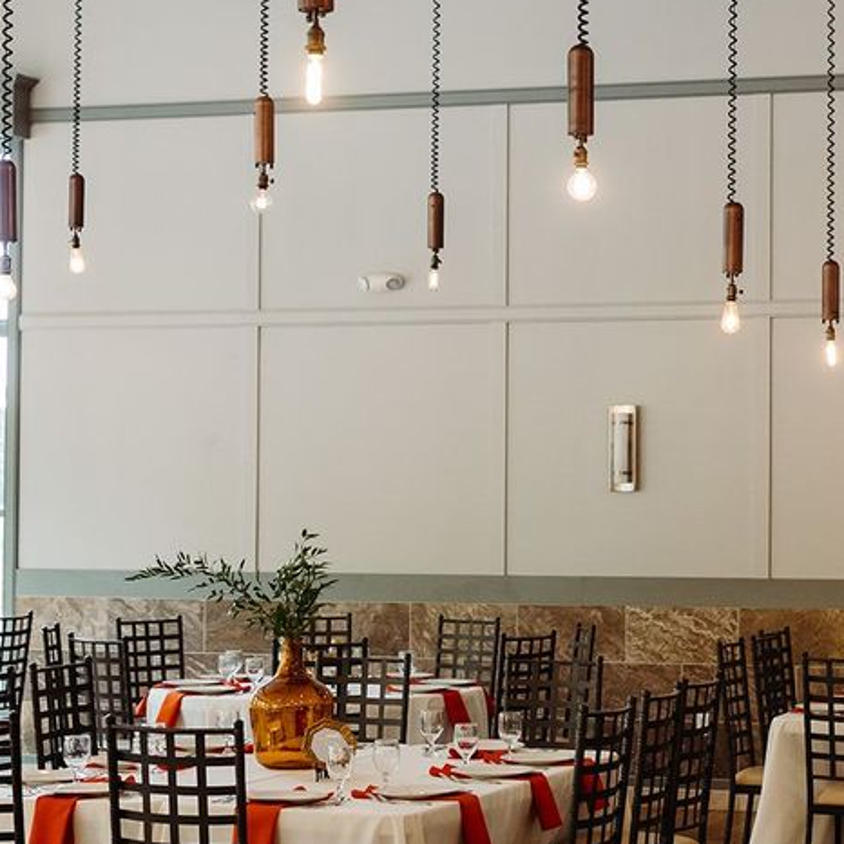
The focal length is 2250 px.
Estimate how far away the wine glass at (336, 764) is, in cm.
708.2
